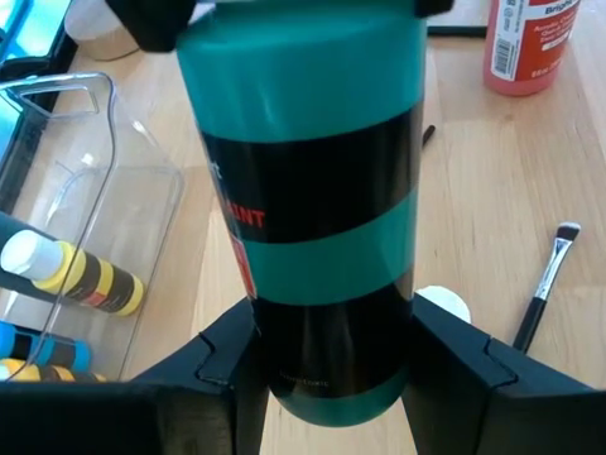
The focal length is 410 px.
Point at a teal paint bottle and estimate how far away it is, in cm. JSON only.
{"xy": [303, 70], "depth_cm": 4.9}
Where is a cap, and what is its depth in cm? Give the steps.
Position in the image: (30, 258)
Edge pixels: (25, 277), (39, 235)
Apparent size = √((39 − 25)² + (277 − 235)²) = 44 px
Actual size ≈ 2.6 cm
Depth = focal length × actual size / apparent size = 410 × 2.6 / 44 = 24.2 cm
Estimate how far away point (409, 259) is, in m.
0.074
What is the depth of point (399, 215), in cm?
6.6
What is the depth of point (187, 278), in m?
0.321
